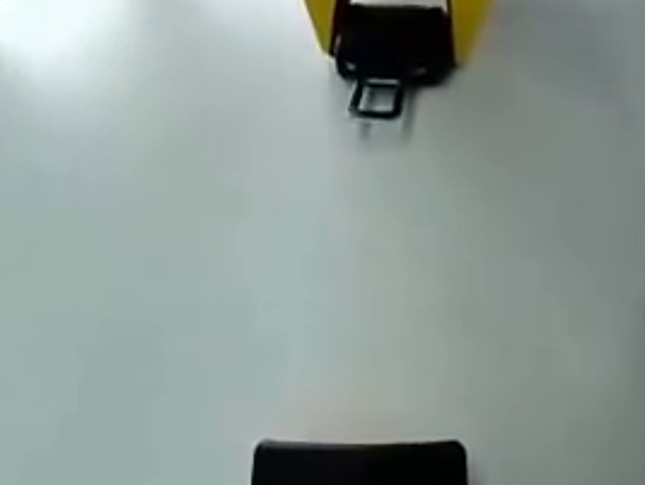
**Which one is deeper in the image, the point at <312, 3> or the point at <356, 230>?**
the point at <312, 3>

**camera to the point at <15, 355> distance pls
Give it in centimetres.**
16.7 centimetres

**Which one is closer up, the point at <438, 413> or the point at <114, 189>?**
the point at <438, 413>

